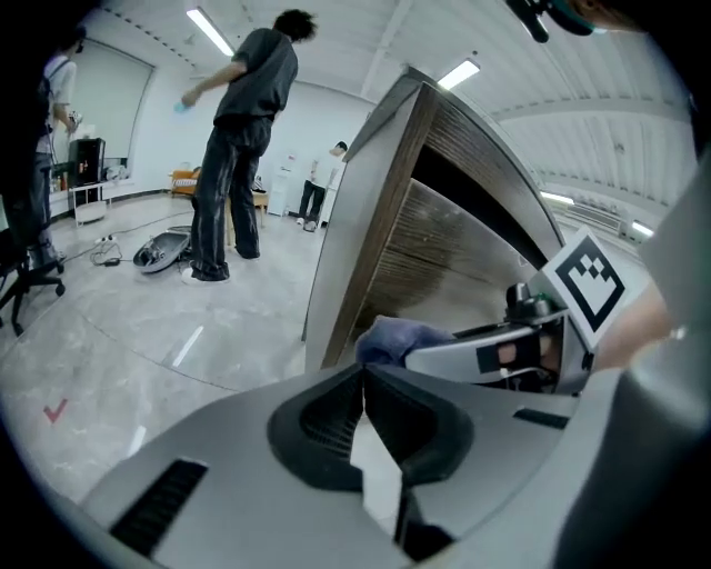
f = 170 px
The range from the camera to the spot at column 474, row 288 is 20.2 cm.
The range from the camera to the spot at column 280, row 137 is 239.3 cm.
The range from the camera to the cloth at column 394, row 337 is 13.5 cm.
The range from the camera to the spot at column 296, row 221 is 293.8 cm.
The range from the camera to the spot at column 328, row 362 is 20.5 cm.
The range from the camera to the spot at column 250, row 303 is 82.0 cm.
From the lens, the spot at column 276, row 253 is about 147.1 cm away.
